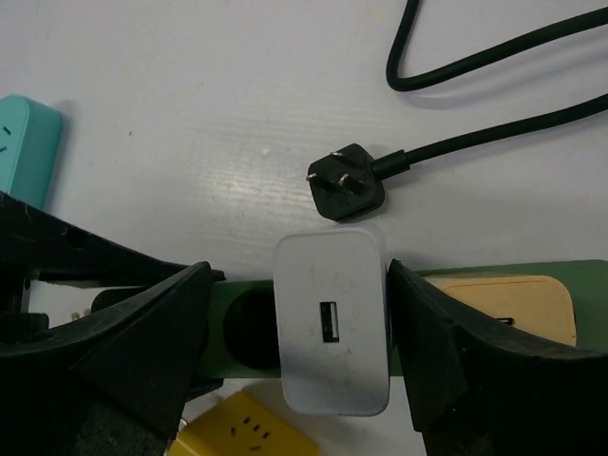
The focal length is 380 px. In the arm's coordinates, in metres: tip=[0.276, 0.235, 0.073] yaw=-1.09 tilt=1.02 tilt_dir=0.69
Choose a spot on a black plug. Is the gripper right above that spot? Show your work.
Black plug: at (345, 180)
Where the gripper would land: (298, 272)
Error right in the picture ≈ 0.010 m
Error up in the picture ≈ 0.047 m
Picture right, in the arm's axes = (cos(yaw), sin(yaw)) = (cos(-1.09), sin(-1.09)) = (0.462, -0.887)
Picture up, in the arm's axes = (-sin(yaw), cos(yaw)) = (0.887, 0.462)
Move = error right × picture right + error up × picture up = 0.010 × (0.462, -0.887) + 0.047 × (0.887, 0.462) = (0.046, 0.013) m
Goal = tip + move = (0.276, 0.235) + (0.046, 0.013) = (0.322, 0.248) m
Length of the move = √(0.046² + 0.013²) = 0.048 m
Lined up (within 0.02 m)? 0.048 ≥ 0.02, so no
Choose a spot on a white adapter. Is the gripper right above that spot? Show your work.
White adapter: at (330, 271)
Where the gripper would land: (298, 272)
Error right in the picture ≈ 0.020 m
Error up in the picture ≈ 0.001 m
Picture right, in the arm's axes = (cos(yaw), sin(yaw)) = (cos(-1.09), sin(-1.09)) = (0.462, -0.887)
Picture up, in the arm's axes = (-sin(yaw), cos(yaw)) = (0.887, 0.462)
Move = error right × picture right + error up × picture up = 0.020 × (0.462, -0.887) + 0.001 × (0.887, 0.462) = (0.010, -0.017) m
Goal = tip + move = (0.276, 0.235) + (0.010, -0.017) = (0.286, 0.218) m
Length of the move = √(0.010² + (-0.017)²) = 0.01972 m
Lined up (within 0.02 m)? 0.01972 < 0.02, so yes
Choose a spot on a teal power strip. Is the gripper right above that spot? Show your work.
Teal power strip: at (30, 125)
Where the gripper would land: (298, 272)
Error right in the picture ≈ -0.216 m
Error up in the picture ≈ 0.101 m
Picture right, in the arm's axes = (cos(yaw), sin(yaw)) = (cos(-1.09), sin(-1.09)) = (0.462, -0.887)
Picture up, in the arm's axes = (-sin(yaw), cos(yaw)) = (0.887, 0.462)
Move = error right × picture right + error up × picture up = -0.216 × (0.462, -0.887) + 0.101 × (0.887, 0.462) = (-0.010, 0.238) m
Goal = tip + move = (0.276, 0.235) + (-0.010, 0.238) = (0.266, 0.473) m
Length of the move = √((-0.010)² + 0.238²) = 0.238 m
Lined up (within 0.02 m)? 0.238 ≥ 0.02, so no
